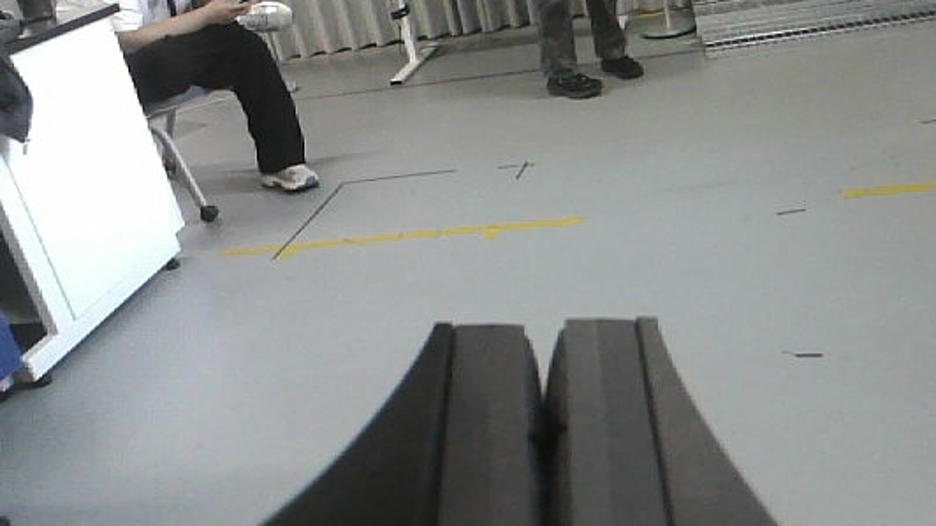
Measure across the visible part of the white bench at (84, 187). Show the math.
Real size ≈ 70.6 cm
Edge pixels: (53, 37), (111, 314)
Apparent size = √((111 - 53)² + (314 - 37)²) = 283 px
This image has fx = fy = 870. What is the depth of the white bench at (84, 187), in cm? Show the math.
Depth = focal length · real size / apparent size = 870 · 70.6 / 283 = 217.0 cm
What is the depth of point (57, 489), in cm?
165.9
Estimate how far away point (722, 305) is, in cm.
183.0
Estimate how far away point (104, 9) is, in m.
2.327
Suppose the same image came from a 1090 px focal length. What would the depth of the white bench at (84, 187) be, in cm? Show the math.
Depth = focal length · real size / apparent size = 1090 · 70.6 / 283 = 271.9 cm
